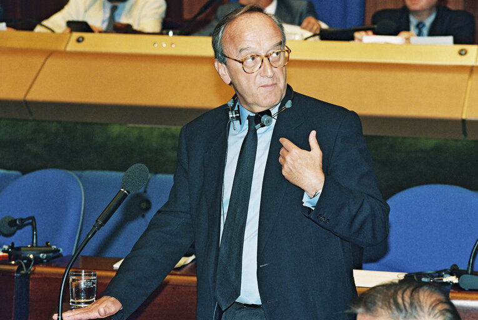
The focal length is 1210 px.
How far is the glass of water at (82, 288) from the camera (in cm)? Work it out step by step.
Edges: (82, 269), (82, 307)
Actual size: about 11.2 cm
Apparent size = 307 - 269 = 38 px
Distance from the camera = focal length * actual size / apparent size = 1210 * 11.2 / 38 = 356.6 cm
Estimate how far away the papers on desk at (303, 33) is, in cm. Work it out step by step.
Edges: (284, 31), (328, 28)
Actual size: about 25.3 cm
Apparent size = sqrt((328 - 284)^2 + (31 - 28)^2) = 44 px
Distance from the camera = focal length * actual size / apparent size = 1210 * 25.3 / 44 = 695.8 cm
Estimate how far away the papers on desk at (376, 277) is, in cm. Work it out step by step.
Edges: (353, 274), (403, 277)
Actual size: about 18.3 cm
Apparent size = sqrt((403 - 353)^2 + (277 - 274)^2) = 50 px
Distance from the camera = focal length * actual size / apparent size = 1210 * 18.3 / 50 = 442.9 cm
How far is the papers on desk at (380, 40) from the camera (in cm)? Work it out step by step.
Edges: (362, 38), (405, 40)
Actual size: about 22.5 cm
Apparent size = sqrt((405 - 362)^2 + (40 - 38)^2) = 43 px
Distance from the camera = focal length * actual size / apparent size = 1210 * 22.5 / 43 = 633.1 cm
